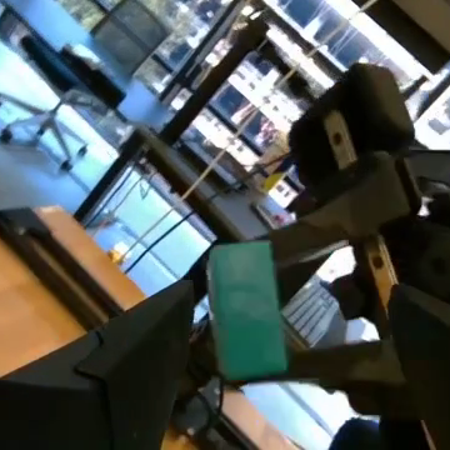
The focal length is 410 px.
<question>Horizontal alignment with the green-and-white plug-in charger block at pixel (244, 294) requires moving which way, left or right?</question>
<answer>To reach the green-and-white plug-in charger block at pixel (244, 294), the hand has to go left.</answer>
